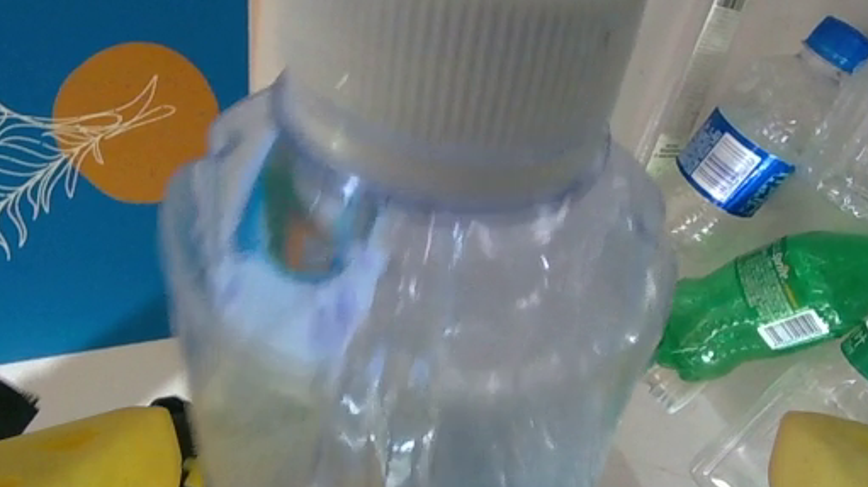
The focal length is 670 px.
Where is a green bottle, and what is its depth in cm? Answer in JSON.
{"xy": [792, 296], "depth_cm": 34.7}
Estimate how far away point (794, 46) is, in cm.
39.5
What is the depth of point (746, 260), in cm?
37.5
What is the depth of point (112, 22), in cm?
64.6
